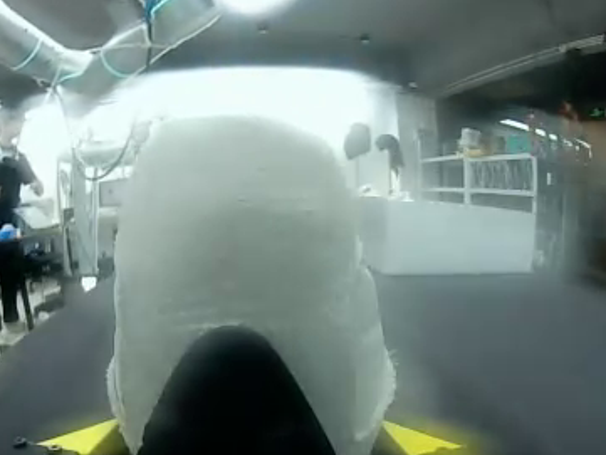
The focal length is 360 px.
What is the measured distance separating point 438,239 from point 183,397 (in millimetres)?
459

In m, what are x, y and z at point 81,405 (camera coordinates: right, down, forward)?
(-0.115, 0.089, 0.141)

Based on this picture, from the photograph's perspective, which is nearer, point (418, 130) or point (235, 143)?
point (235, 143)

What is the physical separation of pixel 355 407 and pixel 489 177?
419.9cm

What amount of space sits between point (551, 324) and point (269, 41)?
533.9 cm

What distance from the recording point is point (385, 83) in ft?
17.09

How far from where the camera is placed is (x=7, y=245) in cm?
158.1

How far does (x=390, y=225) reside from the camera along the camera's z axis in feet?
1.50

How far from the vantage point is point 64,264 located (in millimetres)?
1853

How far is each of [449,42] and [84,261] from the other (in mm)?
4767

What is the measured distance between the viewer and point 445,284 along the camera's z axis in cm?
41.4

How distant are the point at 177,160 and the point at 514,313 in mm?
344

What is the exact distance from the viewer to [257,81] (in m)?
4.71

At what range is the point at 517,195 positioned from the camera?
3.22m

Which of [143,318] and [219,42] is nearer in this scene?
[143,318]

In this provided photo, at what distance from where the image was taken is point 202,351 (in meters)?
0.07

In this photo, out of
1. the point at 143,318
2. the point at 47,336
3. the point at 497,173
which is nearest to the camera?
the point at 143,318

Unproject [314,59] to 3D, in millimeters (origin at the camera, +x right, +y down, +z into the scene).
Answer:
(245, -2540, 4926)

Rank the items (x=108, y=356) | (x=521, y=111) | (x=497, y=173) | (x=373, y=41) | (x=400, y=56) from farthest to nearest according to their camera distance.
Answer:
(x=400, y=56)
(x=373, y=41)
(x=521, y=111)
(x=497, y=173)
(x=108, y=356)

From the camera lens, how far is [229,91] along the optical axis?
4601 millimetres

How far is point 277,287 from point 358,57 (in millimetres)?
5751

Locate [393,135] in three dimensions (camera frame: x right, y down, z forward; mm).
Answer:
(1401, -1451, 5235)
